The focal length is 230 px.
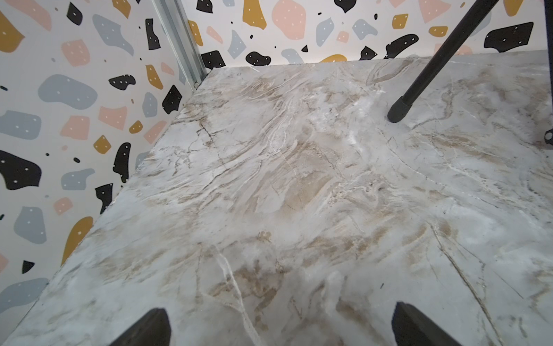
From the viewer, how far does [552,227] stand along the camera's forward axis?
0.550ft

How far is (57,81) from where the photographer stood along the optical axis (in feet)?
0.884

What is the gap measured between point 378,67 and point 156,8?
14.71 inches

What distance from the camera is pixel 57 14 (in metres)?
0.269

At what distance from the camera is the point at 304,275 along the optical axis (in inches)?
6.89

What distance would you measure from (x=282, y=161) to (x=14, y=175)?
0.872 feet

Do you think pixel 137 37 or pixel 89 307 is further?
pixel 137 37

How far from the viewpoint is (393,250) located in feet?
0.575

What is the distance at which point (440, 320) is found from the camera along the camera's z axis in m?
0.142

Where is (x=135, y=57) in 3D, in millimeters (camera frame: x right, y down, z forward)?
(-213, -162, 365)

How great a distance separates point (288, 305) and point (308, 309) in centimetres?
1.4

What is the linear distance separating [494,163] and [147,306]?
0.322 meters

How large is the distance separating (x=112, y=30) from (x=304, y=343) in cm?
41.7

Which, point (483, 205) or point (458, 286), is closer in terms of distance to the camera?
point (458, 286)

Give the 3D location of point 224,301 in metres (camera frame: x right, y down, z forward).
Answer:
(-0.039, 0.090, 0.172)

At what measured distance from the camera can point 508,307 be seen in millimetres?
140

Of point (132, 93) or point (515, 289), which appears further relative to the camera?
point (132, 93)

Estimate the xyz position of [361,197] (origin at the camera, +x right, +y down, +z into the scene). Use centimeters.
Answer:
(7.9, 2.1, 21.2)

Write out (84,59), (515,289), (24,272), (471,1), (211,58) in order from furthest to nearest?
(211,58)
(471,1)
(84,59)
(24,272)
(515,289)

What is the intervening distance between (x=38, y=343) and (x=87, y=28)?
31.7 centimetres

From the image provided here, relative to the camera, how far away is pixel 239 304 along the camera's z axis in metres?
0.169

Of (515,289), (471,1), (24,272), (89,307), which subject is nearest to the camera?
(515,289)

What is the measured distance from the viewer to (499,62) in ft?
1.050
